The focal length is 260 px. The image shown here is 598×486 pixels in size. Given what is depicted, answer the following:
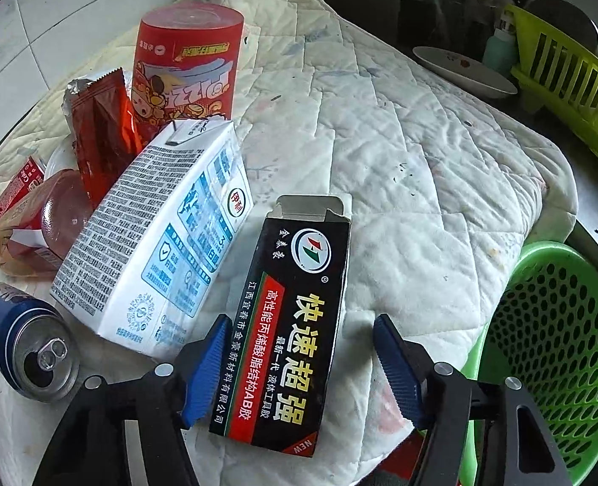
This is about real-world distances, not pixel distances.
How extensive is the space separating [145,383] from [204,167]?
0.085m

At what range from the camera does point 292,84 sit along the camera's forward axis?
26.5 cm

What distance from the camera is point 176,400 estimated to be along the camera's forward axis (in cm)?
6.3

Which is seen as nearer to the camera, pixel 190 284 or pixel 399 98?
pixel 190 284

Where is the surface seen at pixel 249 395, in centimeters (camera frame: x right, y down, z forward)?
(-2.0, 6.0, 9.0)

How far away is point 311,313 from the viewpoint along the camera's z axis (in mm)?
103

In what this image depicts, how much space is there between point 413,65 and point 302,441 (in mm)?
413

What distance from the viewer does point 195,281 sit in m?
0.117

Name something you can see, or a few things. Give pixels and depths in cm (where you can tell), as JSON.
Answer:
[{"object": "quilted cloth", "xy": [408, 176], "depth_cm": 16.9}, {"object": "green perforated basket", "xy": [556, 345]}, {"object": "black glue box", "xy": [289, 324], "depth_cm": 10.2}]

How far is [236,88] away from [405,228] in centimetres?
26.8

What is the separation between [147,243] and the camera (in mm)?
79

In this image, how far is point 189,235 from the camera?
0.339 feet

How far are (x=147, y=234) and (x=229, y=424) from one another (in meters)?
0.080

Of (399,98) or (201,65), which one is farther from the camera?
(399,98)

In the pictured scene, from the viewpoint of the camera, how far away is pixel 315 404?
8.6 cm

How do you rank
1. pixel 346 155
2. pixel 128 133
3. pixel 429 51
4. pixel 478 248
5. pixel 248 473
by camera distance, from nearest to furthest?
pixel 248 473, pixel 128 133, pixel 478 248, pixel 346 155, pixel 429 51

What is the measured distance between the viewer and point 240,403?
88 mm

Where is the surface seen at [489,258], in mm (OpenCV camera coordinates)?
(119, 9, 131)
